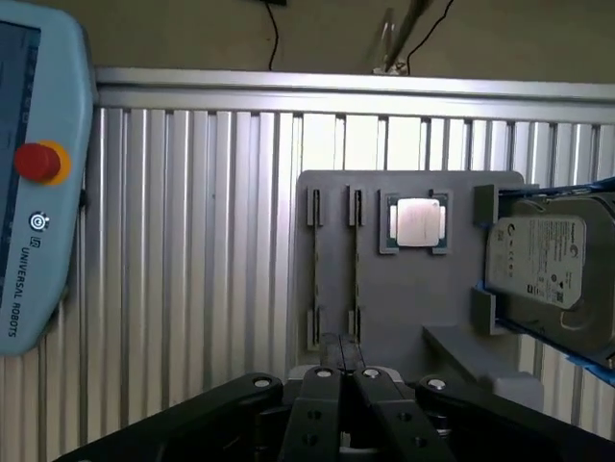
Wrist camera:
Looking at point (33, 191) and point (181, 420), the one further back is point (33, 191).
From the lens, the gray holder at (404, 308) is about 35 centimeters away.
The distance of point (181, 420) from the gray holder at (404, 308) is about 29 centimeters.
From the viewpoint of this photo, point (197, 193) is 35 centimeters away.
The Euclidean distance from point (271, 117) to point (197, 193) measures 10 centimeters.
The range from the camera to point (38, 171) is 29 centimeters.
